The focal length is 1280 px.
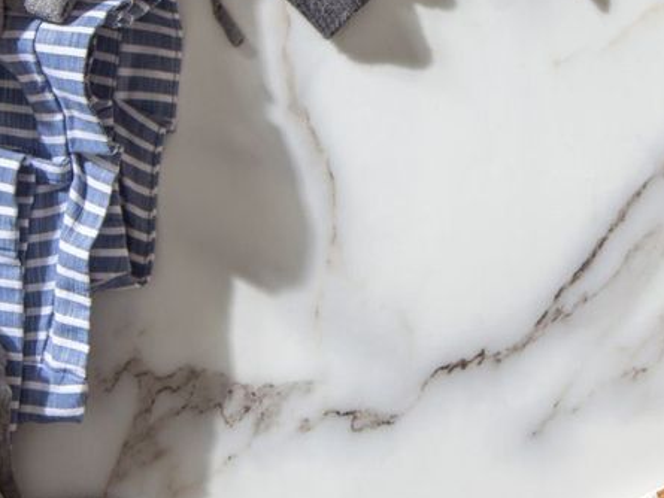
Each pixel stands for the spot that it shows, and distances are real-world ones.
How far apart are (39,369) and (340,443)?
188 mm

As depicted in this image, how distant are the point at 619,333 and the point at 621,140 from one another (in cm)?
12

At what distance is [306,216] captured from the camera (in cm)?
84

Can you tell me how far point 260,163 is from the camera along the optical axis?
843 mm

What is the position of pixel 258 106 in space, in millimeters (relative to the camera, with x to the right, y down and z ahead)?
(-45, -91, 845)

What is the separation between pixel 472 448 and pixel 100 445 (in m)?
0.24

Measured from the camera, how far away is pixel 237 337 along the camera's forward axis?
2.76 ft

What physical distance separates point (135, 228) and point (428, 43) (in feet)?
0.72

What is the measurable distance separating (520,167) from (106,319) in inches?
11.2

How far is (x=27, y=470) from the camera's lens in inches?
33.8

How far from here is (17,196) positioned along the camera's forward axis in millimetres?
799

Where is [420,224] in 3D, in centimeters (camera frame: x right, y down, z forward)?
(6, -2, 82)

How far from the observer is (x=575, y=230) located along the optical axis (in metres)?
0.80

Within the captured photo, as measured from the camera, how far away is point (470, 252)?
32.0 inches

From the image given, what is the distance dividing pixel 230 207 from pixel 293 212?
0.04 metres

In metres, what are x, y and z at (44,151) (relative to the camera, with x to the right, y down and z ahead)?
(-0.17, -0.06, 0.83)

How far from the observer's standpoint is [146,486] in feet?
2.77

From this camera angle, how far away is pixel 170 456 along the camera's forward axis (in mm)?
843
